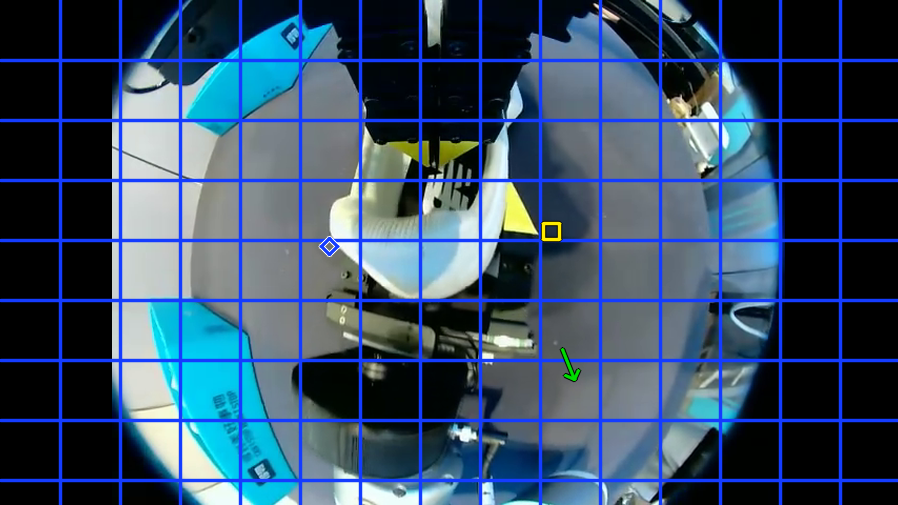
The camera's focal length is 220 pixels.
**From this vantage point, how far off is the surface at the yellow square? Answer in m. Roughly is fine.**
0.16 m

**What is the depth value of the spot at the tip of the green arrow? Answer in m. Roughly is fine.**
0.14 m

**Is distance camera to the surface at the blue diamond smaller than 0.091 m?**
Nope

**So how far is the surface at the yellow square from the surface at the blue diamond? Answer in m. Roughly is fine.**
0.20 m

